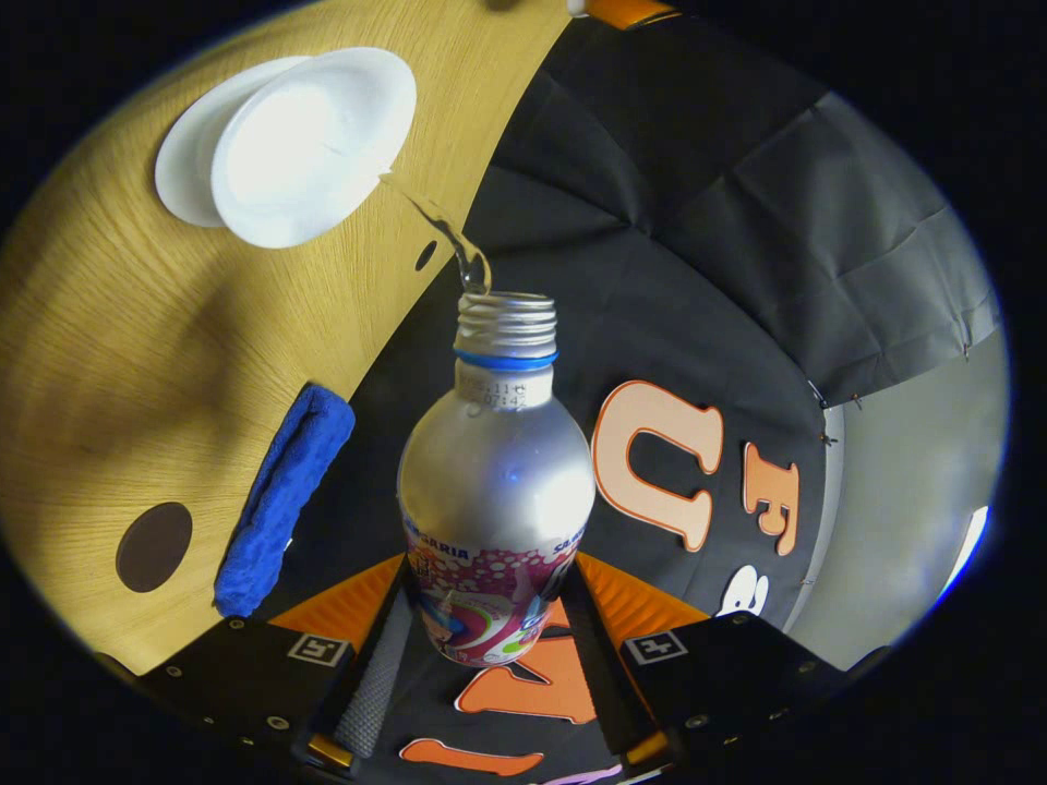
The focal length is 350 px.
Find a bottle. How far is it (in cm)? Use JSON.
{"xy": [497, 488], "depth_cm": 8.5}
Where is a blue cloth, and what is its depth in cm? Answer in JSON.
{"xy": [319, 423], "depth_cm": 30.4}
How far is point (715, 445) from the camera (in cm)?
58.6
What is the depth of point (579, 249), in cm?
66.5
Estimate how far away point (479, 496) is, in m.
0.085
